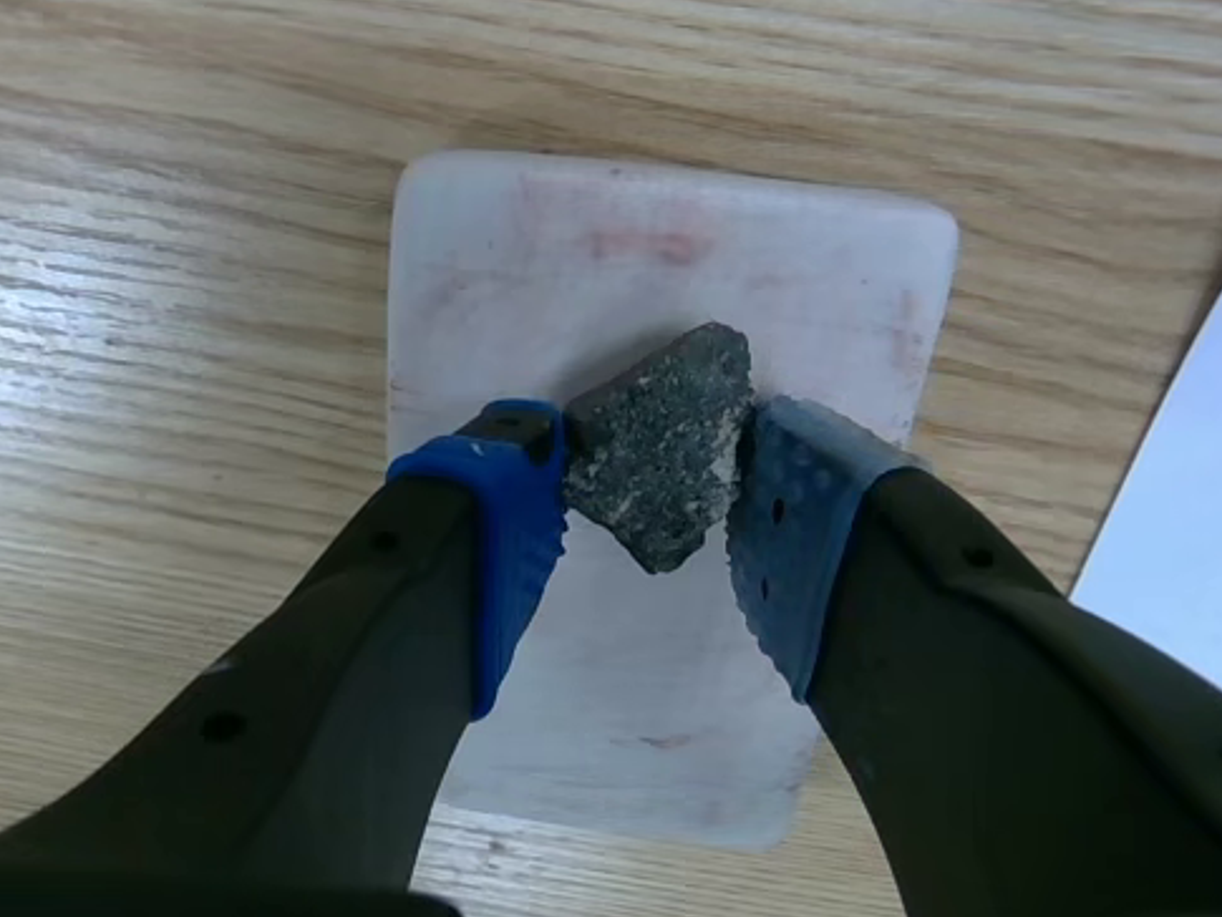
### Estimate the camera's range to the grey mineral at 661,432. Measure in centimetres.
Somewhere near 12.9 centimetres.

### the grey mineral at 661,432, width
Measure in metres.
Best guess: 0.022 metres.

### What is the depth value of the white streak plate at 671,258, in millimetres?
I'd estimate 113 millimetres.

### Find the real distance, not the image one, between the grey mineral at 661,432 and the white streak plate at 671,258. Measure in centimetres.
Best guess: 2.5 centimetres.

